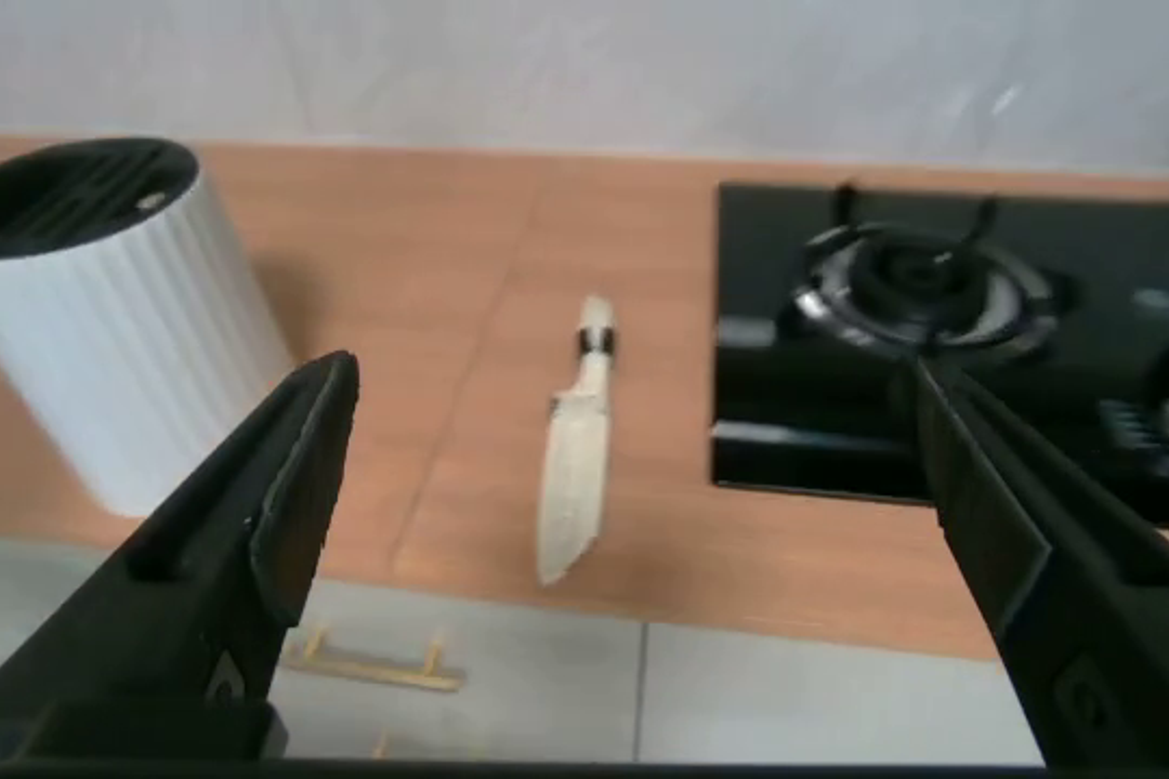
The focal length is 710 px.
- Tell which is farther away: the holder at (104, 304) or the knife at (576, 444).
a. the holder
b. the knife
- b
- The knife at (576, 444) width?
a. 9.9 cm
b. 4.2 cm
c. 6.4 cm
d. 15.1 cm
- b
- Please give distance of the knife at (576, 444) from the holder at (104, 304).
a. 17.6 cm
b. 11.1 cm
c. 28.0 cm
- c
